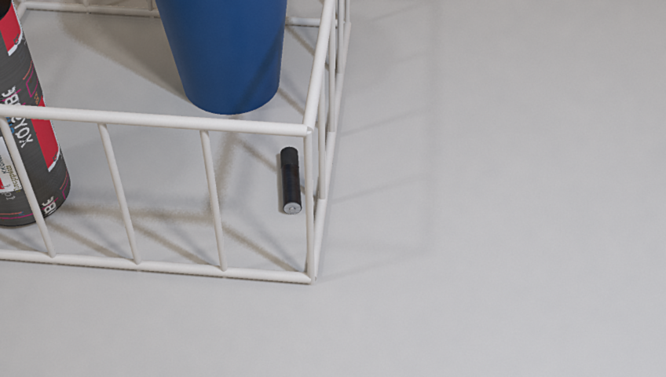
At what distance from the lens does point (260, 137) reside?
20.87 inches

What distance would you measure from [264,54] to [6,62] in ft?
0.510

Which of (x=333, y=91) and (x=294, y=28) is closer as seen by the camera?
(x=333, y=91)

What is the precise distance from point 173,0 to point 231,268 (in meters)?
0.149

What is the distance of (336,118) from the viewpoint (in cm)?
53.3

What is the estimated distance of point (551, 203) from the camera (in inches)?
19.47

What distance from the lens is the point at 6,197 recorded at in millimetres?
460

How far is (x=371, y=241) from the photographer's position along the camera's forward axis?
1.560ft

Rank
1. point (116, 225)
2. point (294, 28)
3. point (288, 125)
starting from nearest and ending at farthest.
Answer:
point (288, 125), point (116, 225), point (294, 28)

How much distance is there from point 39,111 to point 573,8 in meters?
0.394

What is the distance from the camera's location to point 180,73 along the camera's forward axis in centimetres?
53.6

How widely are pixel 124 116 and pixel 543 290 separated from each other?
0.751ft

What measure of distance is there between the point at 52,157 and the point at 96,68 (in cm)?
12.5

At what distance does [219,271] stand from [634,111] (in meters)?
0.279

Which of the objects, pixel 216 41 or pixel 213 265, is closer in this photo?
pixel 213 265

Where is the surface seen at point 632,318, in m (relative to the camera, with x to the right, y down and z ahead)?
(0.151, 0.066, 0.442)

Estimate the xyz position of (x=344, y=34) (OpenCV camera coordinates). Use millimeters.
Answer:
(8, -103, 588)

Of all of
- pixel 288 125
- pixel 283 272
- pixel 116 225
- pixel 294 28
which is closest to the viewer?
pixel 288 125

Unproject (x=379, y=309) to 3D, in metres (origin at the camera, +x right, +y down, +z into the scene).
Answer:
(0.024, 0.062, 0.445)

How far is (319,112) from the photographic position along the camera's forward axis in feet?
1.442

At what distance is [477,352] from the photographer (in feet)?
1.405

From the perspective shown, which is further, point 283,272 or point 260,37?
point 260,37

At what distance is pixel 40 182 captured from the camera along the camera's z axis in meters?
0.464
